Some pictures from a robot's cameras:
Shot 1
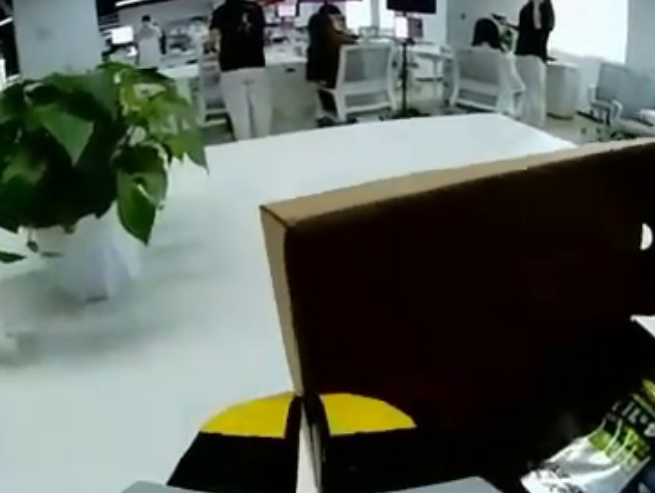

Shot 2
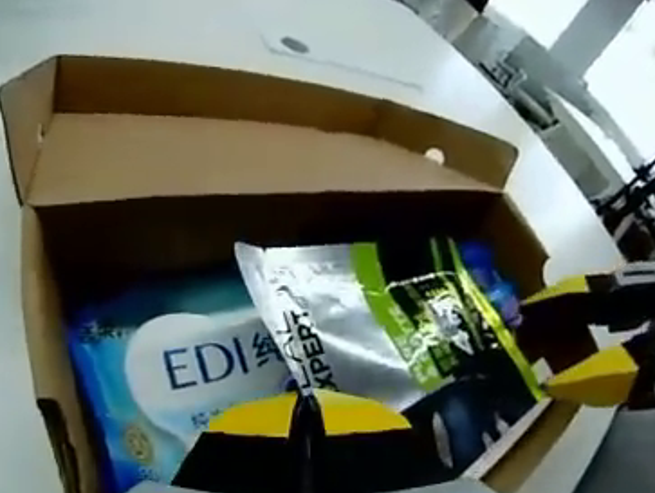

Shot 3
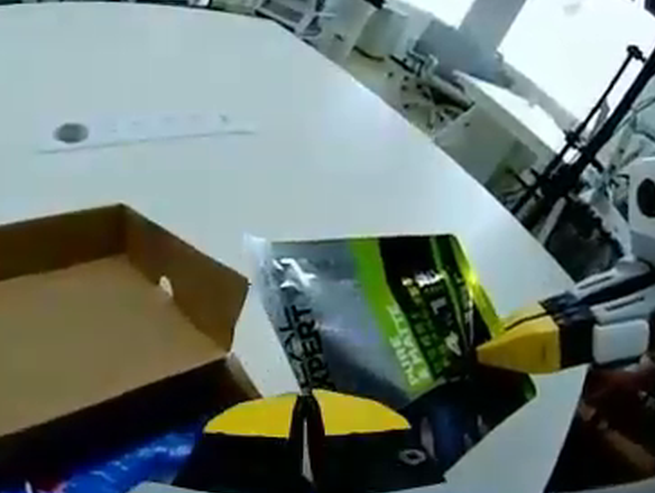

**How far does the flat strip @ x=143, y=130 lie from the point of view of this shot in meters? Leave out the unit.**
0.40

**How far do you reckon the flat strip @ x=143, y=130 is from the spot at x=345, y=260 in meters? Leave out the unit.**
0.36

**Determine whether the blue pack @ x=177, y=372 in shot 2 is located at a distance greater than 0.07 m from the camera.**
yes

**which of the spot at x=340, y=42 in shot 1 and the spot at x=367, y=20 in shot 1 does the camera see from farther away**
spot at x=367, y=20 in shot 1

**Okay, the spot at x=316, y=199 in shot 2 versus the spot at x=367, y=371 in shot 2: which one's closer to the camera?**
spot at x=367, y=371 in shot 2

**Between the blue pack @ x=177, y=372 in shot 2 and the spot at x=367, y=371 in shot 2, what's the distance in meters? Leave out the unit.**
0.08

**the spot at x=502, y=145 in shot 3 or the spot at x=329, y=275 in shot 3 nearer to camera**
spot at x=329, y=275 in shot 3

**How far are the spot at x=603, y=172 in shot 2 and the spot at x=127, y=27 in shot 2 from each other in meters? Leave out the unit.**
2.33

